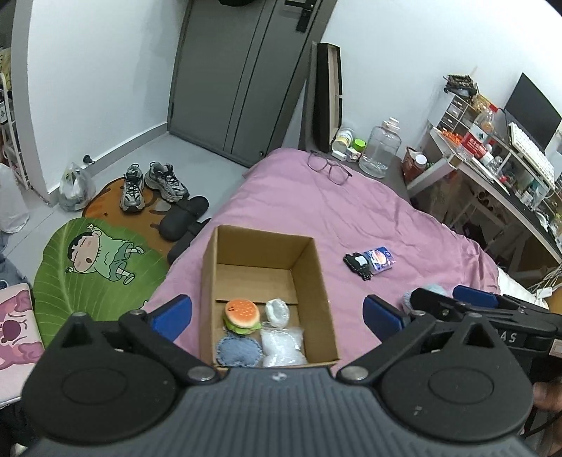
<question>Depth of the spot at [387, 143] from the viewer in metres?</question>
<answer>0.852 m</answer>
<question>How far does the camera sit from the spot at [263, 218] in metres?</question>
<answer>0.552 m</answer>
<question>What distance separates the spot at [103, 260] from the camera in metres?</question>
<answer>0.831 m</answer>
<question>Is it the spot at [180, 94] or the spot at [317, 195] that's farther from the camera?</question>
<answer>The spot at [180, 94]</answer>
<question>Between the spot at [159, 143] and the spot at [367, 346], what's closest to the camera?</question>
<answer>The spot at [367, 346]</answer>
